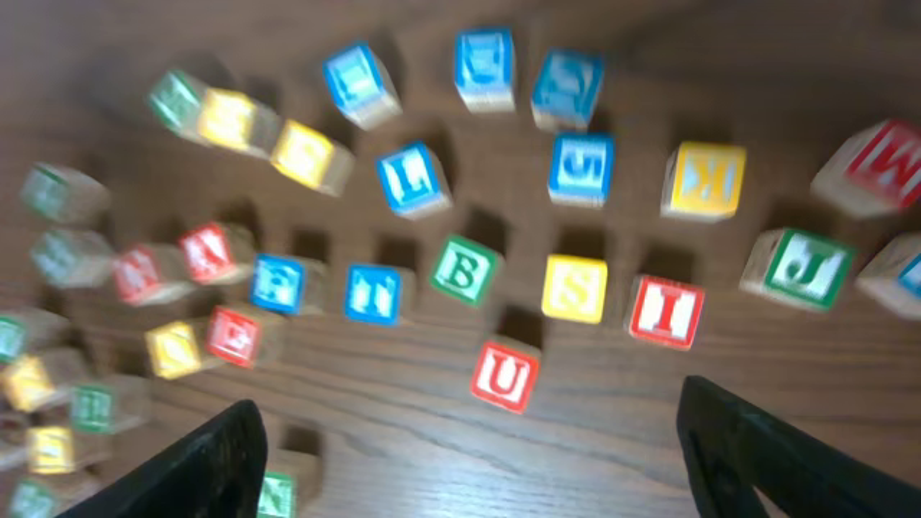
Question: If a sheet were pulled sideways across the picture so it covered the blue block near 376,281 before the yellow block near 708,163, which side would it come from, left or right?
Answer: left

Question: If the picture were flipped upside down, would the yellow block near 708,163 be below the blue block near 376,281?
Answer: yes

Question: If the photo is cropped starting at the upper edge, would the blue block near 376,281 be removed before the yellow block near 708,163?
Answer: no

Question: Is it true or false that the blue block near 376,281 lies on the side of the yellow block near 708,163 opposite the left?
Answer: false

